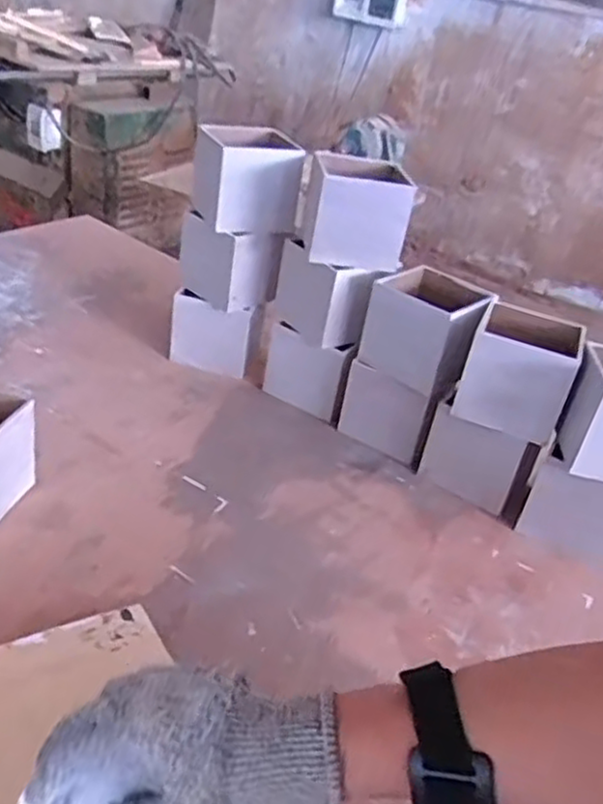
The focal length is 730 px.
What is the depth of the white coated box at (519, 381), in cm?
85.2
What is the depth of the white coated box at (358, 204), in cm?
91.7
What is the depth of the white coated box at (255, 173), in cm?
97.3
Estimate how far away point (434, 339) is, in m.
0.852
